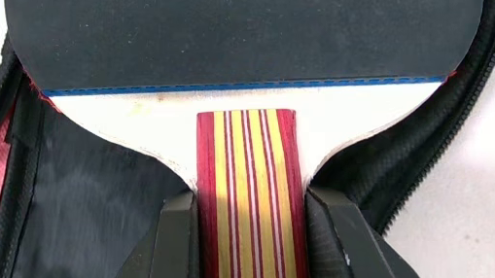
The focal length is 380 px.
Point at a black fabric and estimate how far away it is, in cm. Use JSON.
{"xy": [122, 8], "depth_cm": 11.7}
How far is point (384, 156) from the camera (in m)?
0.108
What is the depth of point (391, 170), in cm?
10.8
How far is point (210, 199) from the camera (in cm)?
8.8
